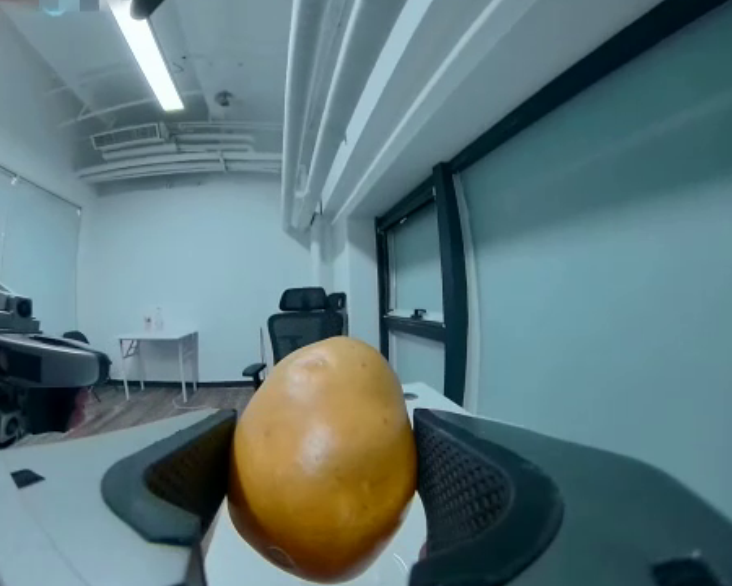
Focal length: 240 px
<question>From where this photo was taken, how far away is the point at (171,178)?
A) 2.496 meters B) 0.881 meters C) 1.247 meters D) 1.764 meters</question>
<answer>A</answer>
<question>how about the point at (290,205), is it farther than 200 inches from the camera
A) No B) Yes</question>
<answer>A</answer>
